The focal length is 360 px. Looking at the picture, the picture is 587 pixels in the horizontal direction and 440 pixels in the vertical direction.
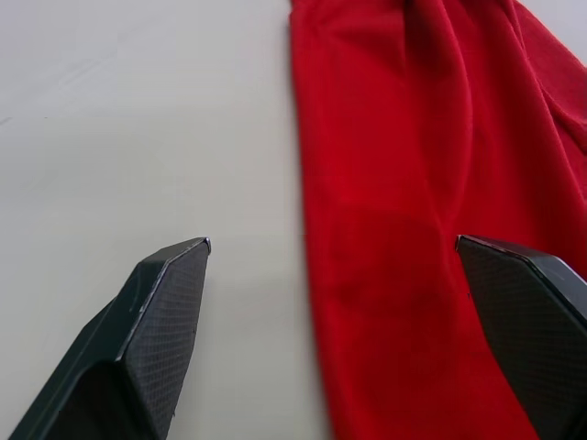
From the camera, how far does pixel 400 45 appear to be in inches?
6.77

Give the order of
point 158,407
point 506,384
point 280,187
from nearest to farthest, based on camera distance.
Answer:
1. point 158,407
2. point 506,384
3. point 280,187

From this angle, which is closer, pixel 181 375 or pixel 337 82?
pixel 181 375

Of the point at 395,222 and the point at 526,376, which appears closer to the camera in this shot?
the point at 526,376

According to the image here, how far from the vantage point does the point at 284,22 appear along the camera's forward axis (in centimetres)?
19.2

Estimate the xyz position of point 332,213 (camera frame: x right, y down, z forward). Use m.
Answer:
(0.014, -0.002, 0.127)

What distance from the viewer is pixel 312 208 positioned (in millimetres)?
129

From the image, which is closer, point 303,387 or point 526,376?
point 526,376

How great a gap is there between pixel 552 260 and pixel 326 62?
0.129 meters

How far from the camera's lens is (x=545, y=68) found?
188mm

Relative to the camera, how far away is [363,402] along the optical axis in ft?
0.299

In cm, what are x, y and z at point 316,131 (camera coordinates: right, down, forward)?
(1.0, -3.6, 15.0)

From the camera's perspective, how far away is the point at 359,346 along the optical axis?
3.84 inches

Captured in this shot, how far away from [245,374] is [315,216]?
56 mm

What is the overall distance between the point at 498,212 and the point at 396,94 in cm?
6.6

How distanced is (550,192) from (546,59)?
0.102 m

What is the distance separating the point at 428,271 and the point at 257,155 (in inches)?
2.98

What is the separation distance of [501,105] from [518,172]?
0.037 meters

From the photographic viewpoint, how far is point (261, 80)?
16.7 centimetres

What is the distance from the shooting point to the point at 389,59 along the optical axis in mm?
169

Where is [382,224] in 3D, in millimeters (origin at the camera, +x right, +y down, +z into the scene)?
(29, 2, 118)

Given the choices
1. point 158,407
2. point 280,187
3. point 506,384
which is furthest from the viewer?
point 280,187

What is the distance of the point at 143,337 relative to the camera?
2.39 inches
